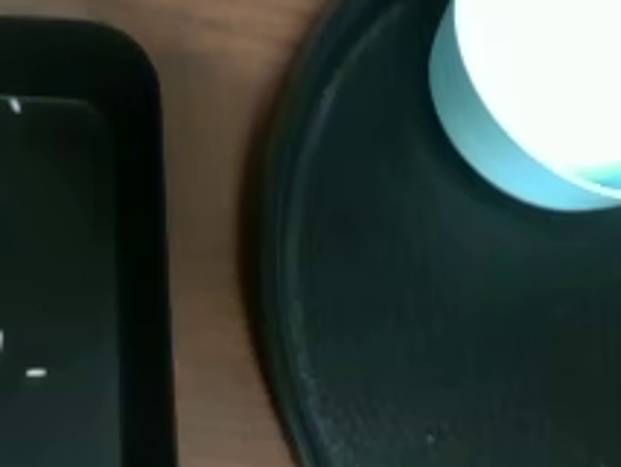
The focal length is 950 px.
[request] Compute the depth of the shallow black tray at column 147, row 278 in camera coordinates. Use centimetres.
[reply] 31.6
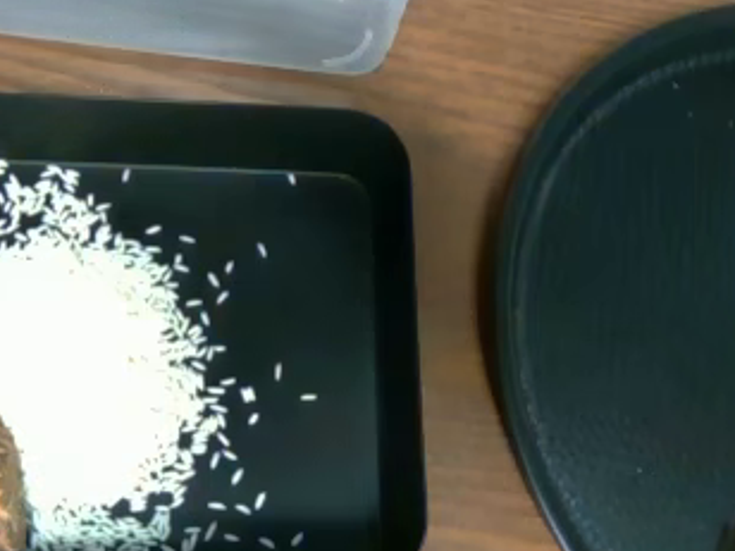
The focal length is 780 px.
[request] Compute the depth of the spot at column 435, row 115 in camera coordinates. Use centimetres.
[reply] 37.2
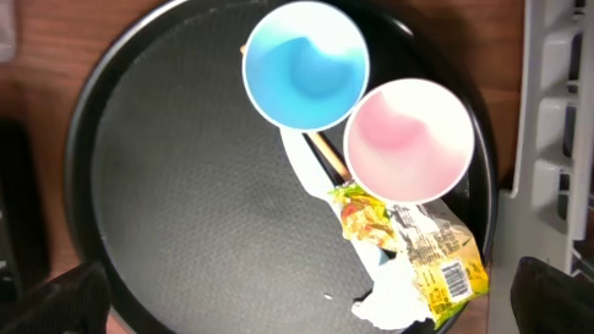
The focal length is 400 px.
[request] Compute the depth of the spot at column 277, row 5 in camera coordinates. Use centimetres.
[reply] 30.5
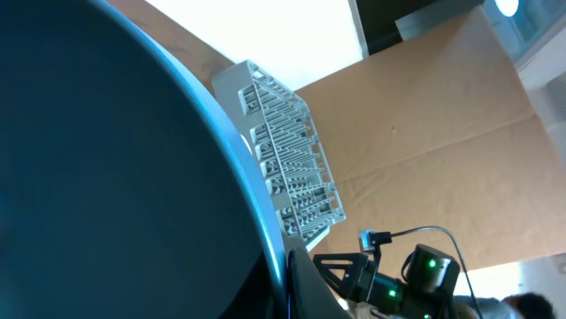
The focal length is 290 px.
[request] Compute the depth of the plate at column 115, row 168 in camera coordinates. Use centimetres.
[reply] 11.5
